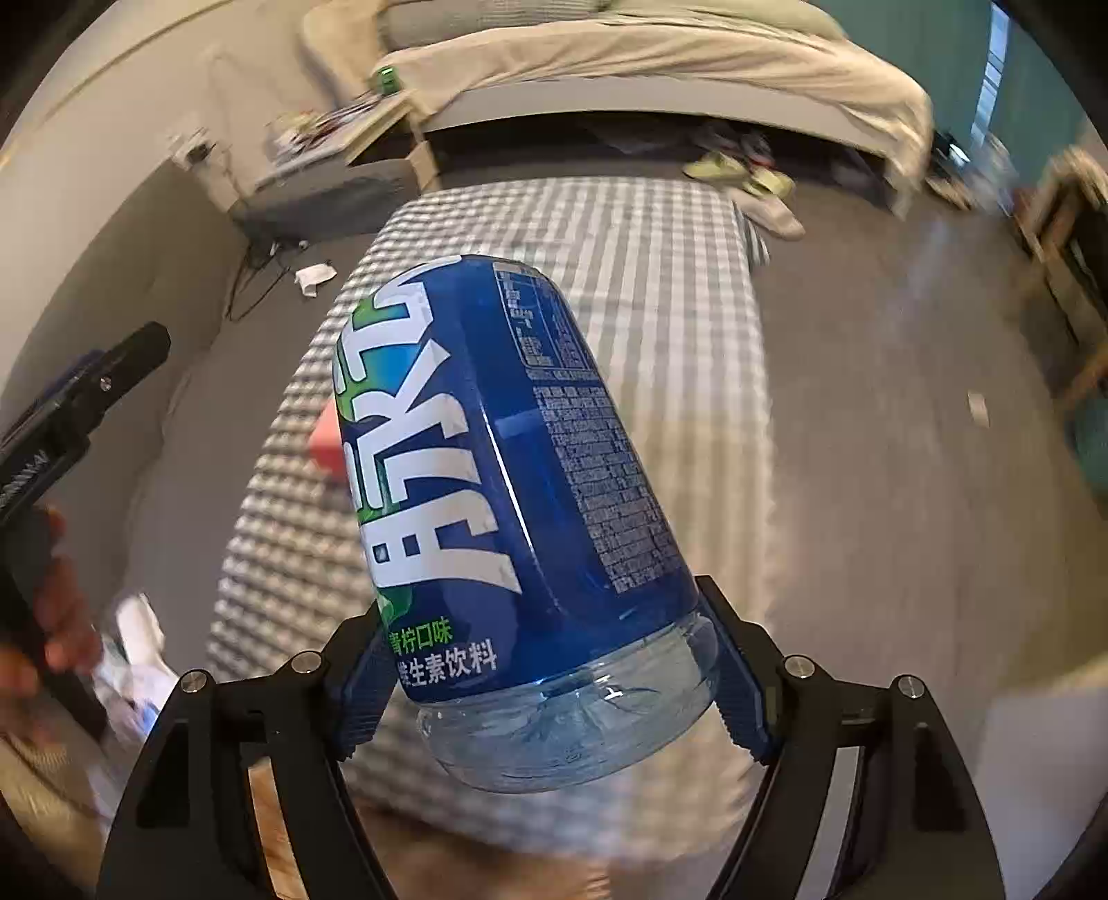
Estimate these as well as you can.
Prompt: Give the depth of the blue plastic bottle relative to the camera.
Response: 74 millimetres

Prompt: gripper aperture needed for the blue plastic bottle?
Response: 64 millimetres

